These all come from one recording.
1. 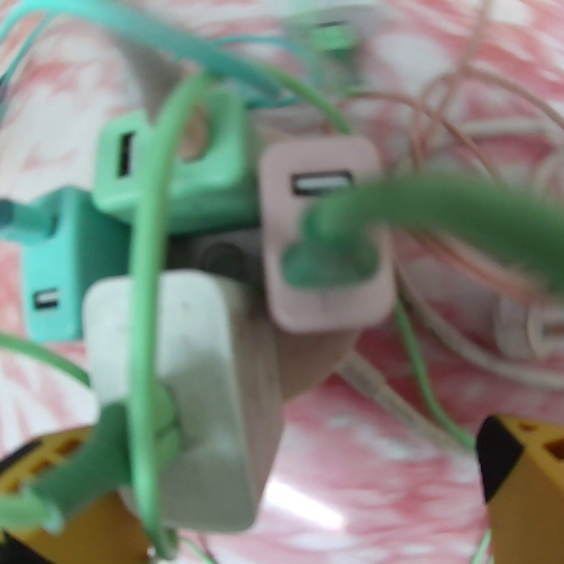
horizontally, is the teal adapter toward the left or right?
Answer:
left
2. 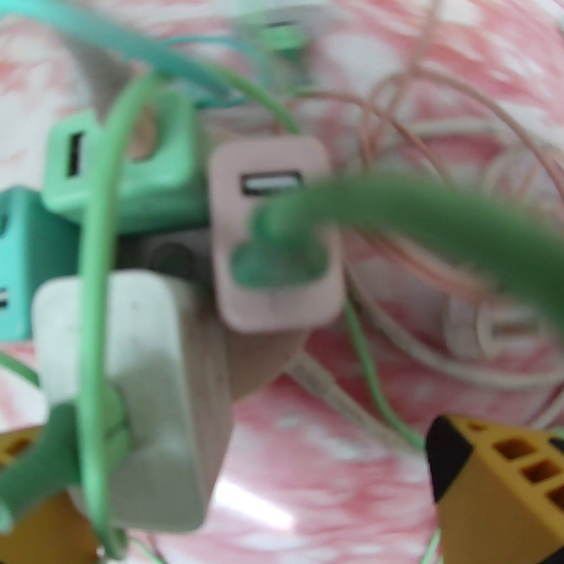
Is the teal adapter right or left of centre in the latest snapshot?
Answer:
left
